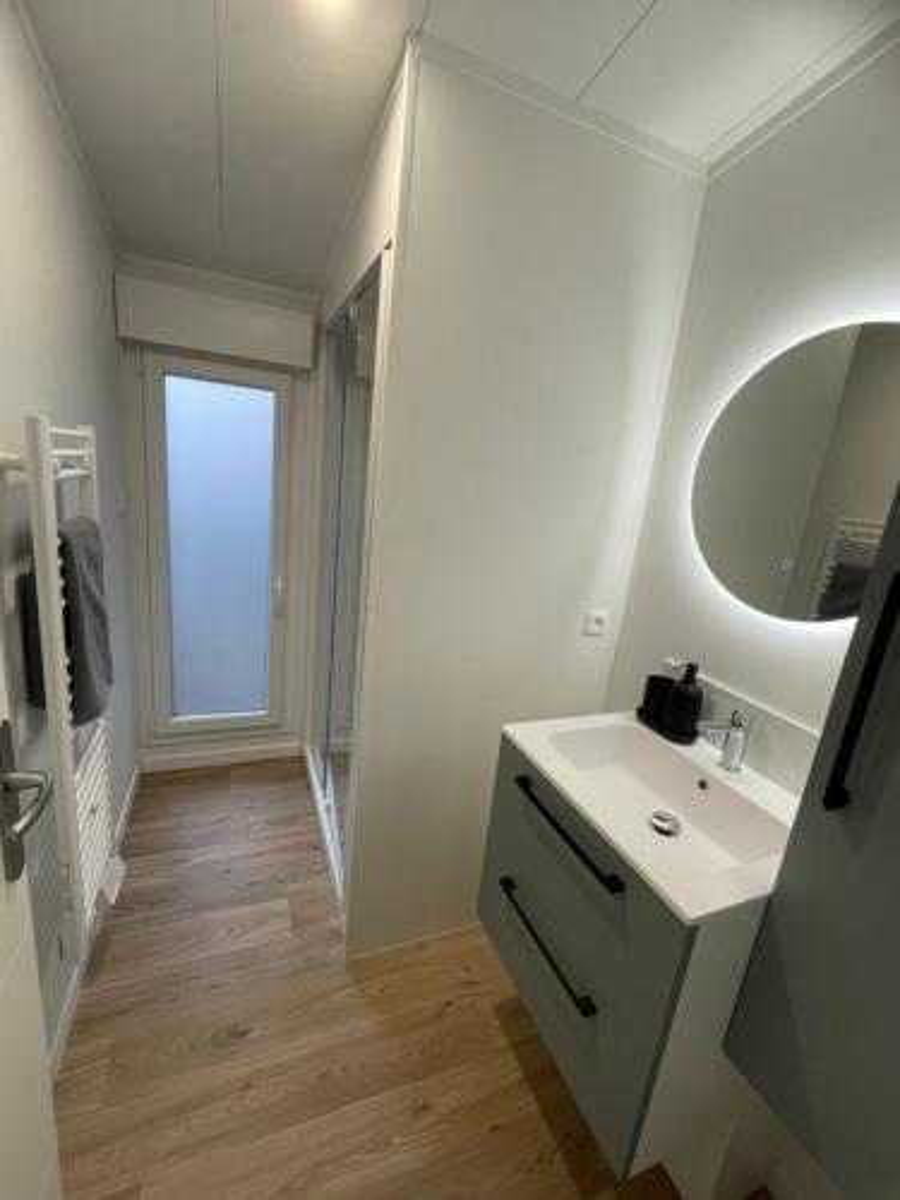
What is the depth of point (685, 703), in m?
1.38
